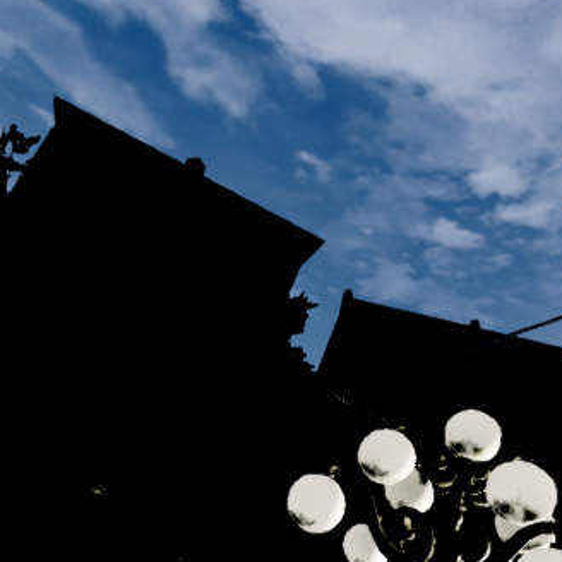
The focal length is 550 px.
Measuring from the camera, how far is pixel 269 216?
73.5ft

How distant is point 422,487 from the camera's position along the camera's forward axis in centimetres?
288

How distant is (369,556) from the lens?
2911 mm

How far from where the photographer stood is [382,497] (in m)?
15.3
